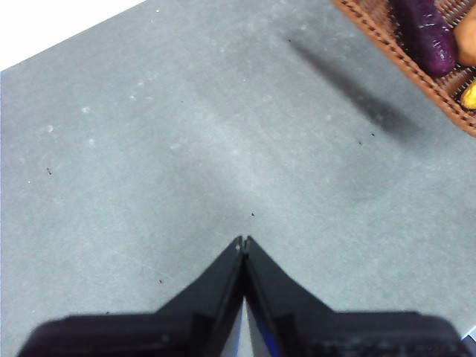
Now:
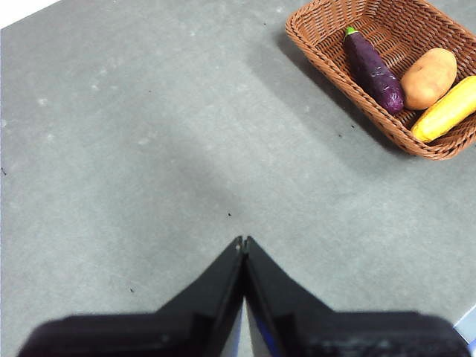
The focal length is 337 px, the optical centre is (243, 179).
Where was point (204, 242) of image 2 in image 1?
[229, 239]
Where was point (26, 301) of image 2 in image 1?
[64, 288]
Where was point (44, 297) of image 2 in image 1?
[81, 284]
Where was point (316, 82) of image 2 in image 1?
[338, 93]
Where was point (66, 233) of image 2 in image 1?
[103, 228]
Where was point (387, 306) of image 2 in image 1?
[405, 306]
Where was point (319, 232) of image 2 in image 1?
[338, 233]
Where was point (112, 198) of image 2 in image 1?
[145, 197]
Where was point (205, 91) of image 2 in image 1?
[233, 101]
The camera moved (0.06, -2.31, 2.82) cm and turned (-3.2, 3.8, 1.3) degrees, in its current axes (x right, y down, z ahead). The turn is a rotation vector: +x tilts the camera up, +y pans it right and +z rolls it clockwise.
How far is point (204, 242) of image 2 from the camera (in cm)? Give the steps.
Same point in image 1: (229, 239)
Lens distortion: small
Without the rotation = (229, 239) rotated by (3.2, -3.8, -1.3) degrees = (208, 221)
Disparity in y = 221 - 242 = -21 px
Pixels from centre = 221 - 179 = 42 px
Depth = (focal length · move down - pixels from centre · move ahead) / disparity = (337 · (-2.31) - 42 · 2.82) / (-21) = (-778.47 - 118.44) / (-21) = -896.91 / (-21) = 42.7 cm
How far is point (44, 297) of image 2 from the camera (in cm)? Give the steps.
Same point in image 1: (81, 284)
Lens distortion: small
Without the rotation = (81, 284) rotated by (3.2, -3.8, -1.3) degrees = (58, 271)
Disparity in y = 271 - 297 = -26 px
Pixels from centre = 271 - 179 = 92 px
Depth = (focal length · move down - pixels from centre · move ahead) / disparity = (337 · (-2.31) - 92 · 2.82) / (-26) = (-778.47 - 259.44) / (-26) = -1037.91 / (-26) = 39.9 cm
